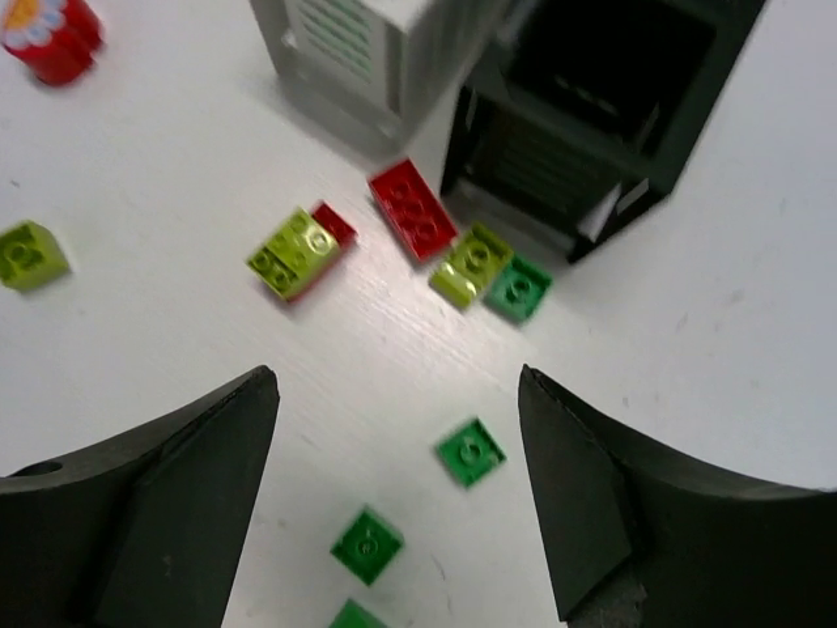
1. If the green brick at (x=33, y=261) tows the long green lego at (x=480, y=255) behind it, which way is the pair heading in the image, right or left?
Left.
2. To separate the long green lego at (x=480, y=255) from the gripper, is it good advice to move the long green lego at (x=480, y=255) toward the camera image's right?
Yes.
